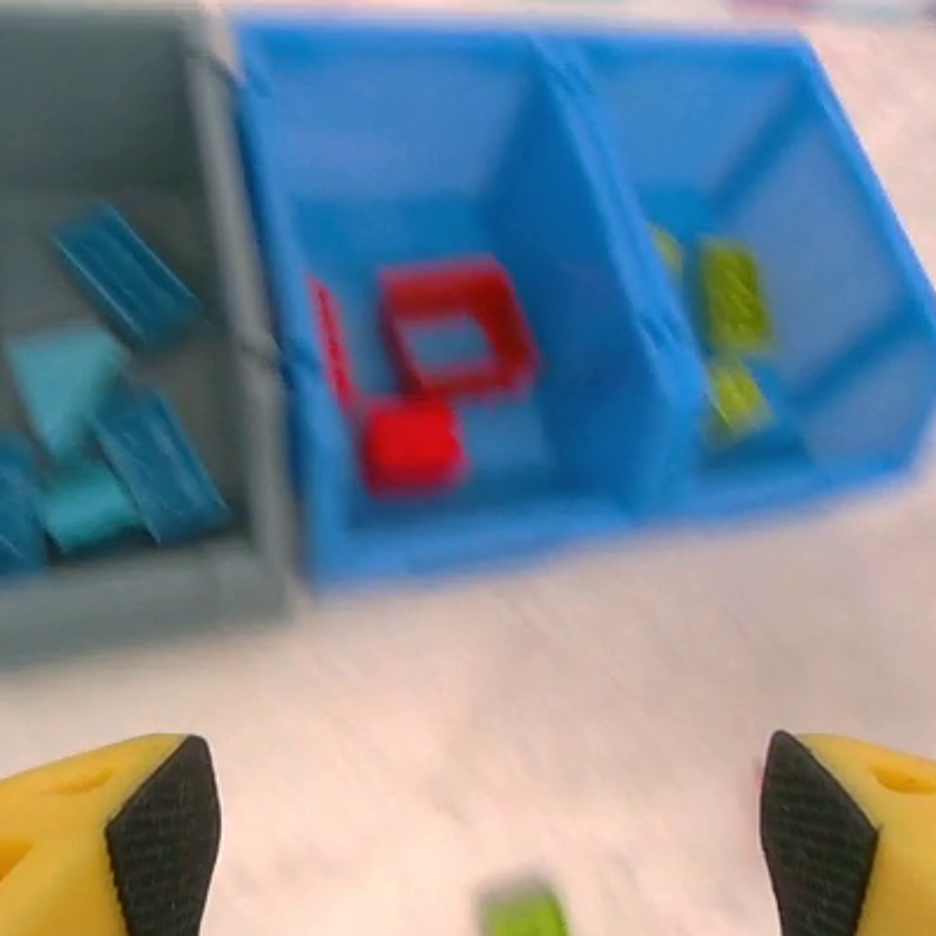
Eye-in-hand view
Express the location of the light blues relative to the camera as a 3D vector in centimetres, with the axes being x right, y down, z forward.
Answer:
(-16.8, -2.6, 38.0)
